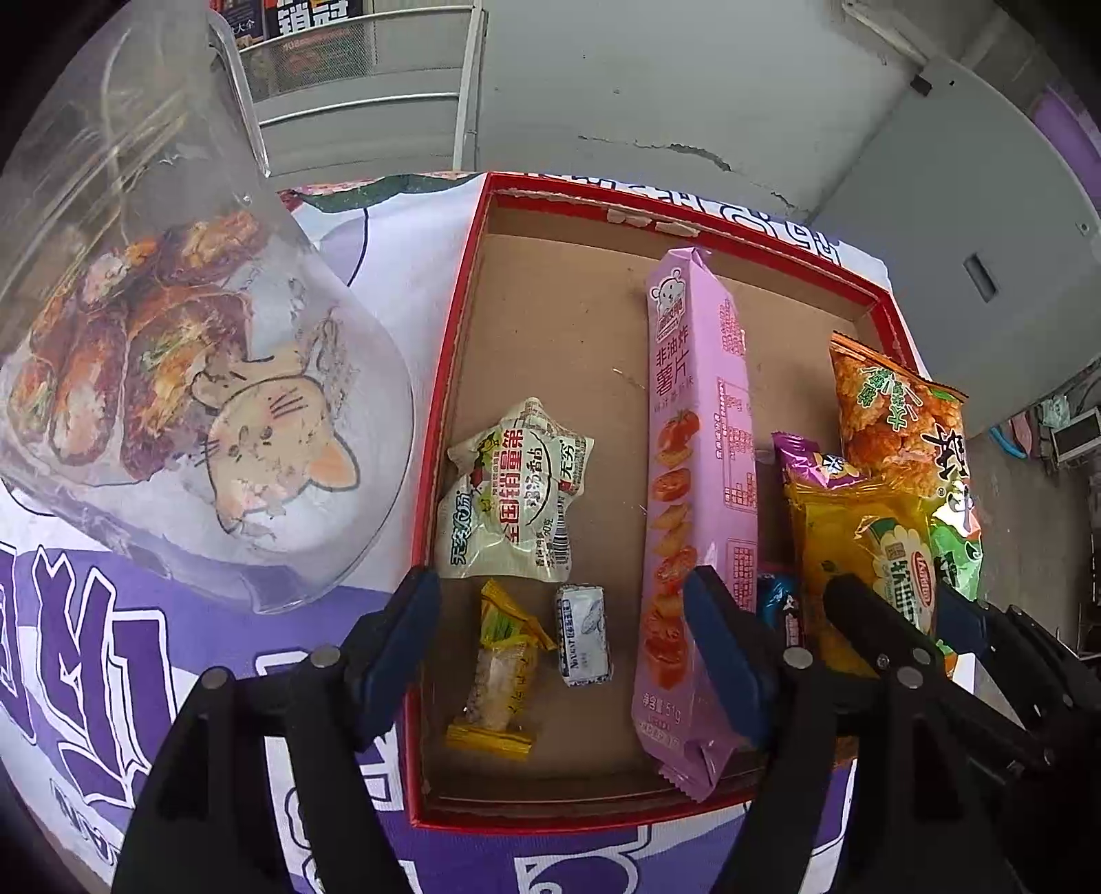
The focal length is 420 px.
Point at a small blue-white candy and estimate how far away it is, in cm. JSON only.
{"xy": [583, 637], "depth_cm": 14.2}
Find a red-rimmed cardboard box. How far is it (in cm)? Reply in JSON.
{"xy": [448, 386], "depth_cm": 14.8}
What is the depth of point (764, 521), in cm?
19.1
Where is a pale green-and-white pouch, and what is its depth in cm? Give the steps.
Location: (517, 496)
Edge pixels: (454, 481), (571, 503)
Apparent span = √((571 - 454)² + (503 - 481)²) = 119 px
Actual span ≈ 4.4 cm
Depth = focal length · actual span / apparent span = 420 · 4.4 / 119 = 15.5 cm
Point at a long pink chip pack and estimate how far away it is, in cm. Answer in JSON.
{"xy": [696, 496], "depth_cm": 14.5}
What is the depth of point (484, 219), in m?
0.187
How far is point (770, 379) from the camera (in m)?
0.220
